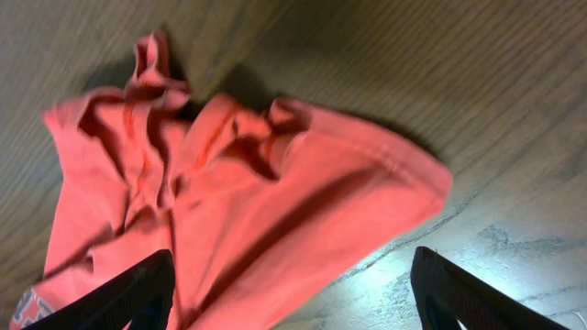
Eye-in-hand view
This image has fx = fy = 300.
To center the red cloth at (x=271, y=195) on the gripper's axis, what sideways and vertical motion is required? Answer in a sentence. Shift 14 mm left and 38 mm down.
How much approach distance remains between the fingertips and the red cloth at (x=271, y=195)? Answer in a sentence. It's 112 mm.
